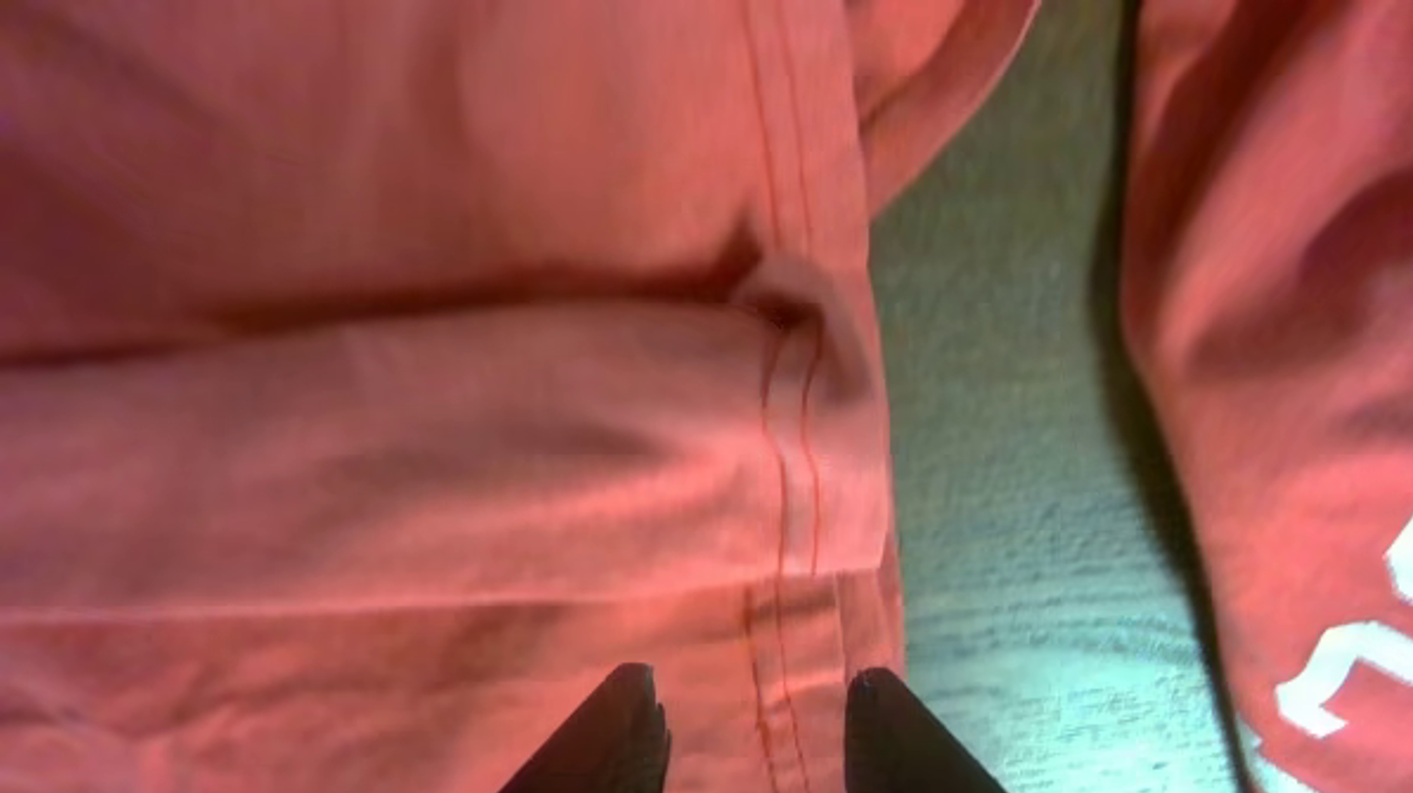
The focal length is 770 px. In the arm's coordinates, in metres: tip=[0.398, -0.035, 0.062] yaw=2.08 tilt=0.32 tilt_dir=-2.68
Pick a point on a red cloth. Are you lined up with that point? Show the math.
Red cloth: at (1321, 202)
Spot straight below the gripper: (746, 565)
Gap right in the picture ≈ 0.108 m
Gap up in the picture ≈ 0.073 m
Picture right, in the arm's axes = (cos(yaw), sin(yaw)) = (cos(2.08), sin(2.08)) = (-0.487, 0.873)
Picture up, in the arm's axes = (-sin(yaw), cos(yaw)) = (-0.873, -0.487)
Move = gap right × picture right + gap up × picture up = 0.108 × (-0.487, 0.873) + 0.073 × (-0.873, -0.487) = (-0.116, 0.059) m
Goal = tip + move = (0.398, -0.035) + (-0.116, 0.059) = (0.282, 0.024) m
Distance to move = √((-0.116)² + 0.059²) = 0.130 m
Lined up (within 0.02 m)? 0.130 ≥ 0.02, so no
